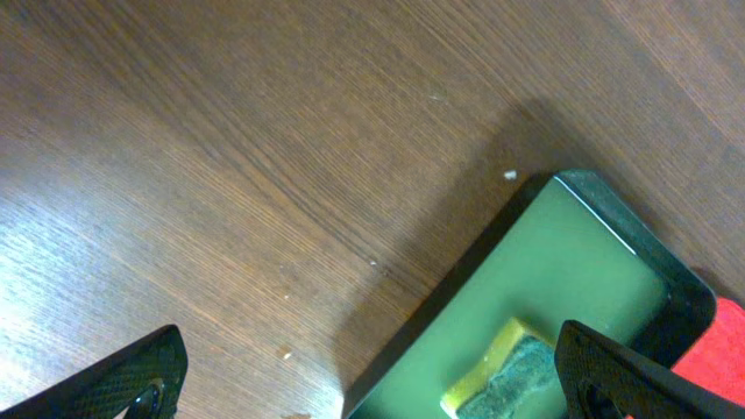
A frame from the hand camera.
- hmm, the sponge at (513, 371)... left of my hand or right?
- Right, that's it.
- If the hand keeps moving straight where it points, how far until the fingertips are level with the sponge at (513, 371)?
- 0.138 m from the fingertips.
